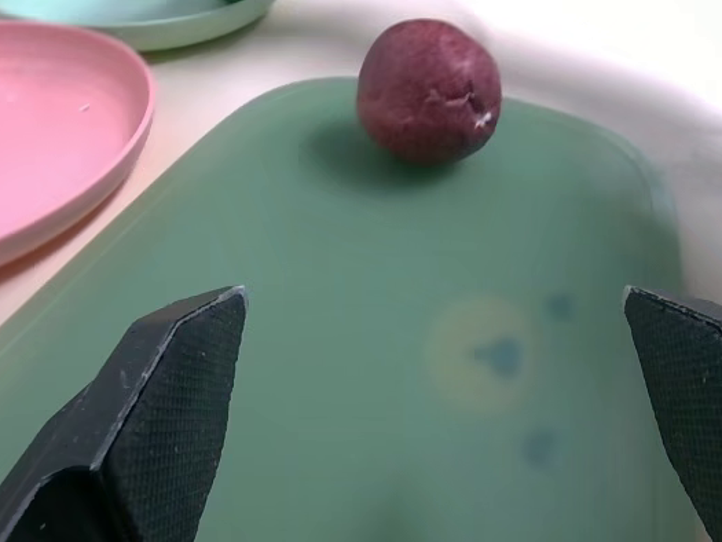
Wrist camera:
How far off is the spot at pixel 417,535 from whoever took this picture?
13.6 cm
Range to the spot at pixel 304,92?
28.6 cm
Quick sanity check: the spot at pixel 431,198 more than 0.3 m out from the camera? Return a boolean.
false
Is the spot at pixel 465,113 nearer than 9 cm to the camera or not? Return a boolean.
false
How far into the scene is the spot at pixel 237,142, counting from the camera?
25.6 cm
